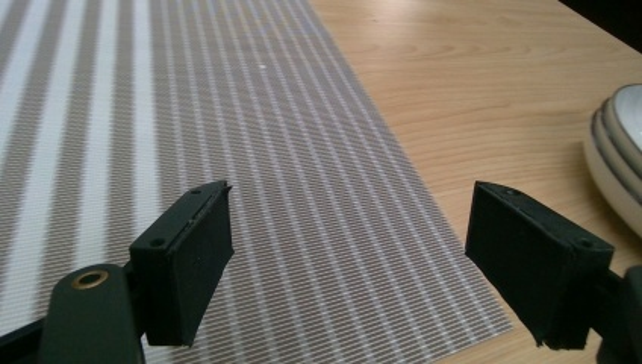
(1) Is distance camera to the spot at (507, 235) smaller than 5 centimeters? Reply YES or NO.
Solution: NO
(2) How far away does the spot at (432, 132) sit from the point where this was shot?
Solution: about 24.5 centimeters
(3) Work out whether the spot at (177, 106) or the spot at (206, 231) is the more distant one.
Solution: the spot at (177, 106)
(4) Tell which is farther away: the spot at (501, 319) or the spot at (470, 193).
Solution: the spot at (470, 193)
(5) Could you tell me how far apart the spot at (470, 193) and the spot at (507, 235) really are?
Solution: about 14.2 centimeters
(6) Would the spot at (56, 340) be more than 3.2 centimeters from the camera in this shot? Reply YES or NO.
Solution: YES
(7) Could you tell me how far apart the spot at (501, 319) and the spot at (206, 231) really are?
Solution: about 15.2 centimeters
